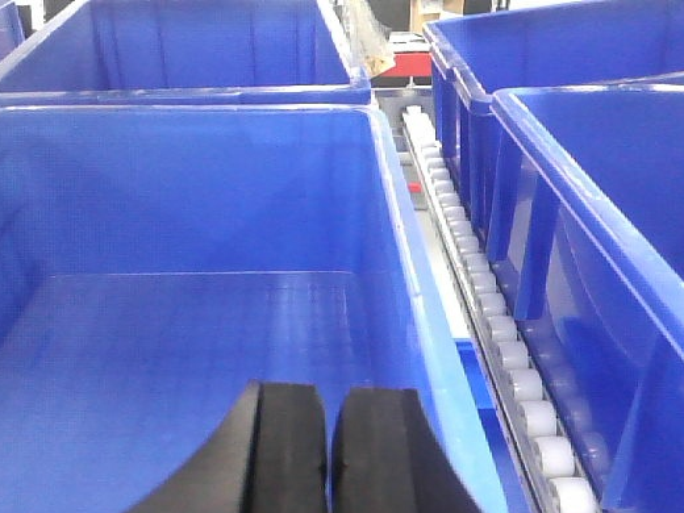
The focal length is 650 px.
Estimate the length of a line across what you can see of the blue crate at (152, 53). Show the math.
True size: about 34.4 cm
Edge pixels: (12, 56), (349, 49)
Apparent size = sqrt((349 - 12)^2 + (56 - 49)^2) = 337 px
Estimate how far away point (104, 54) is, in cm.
99.2
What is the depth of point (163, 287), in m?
0.592
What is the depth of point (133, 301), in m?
0.576
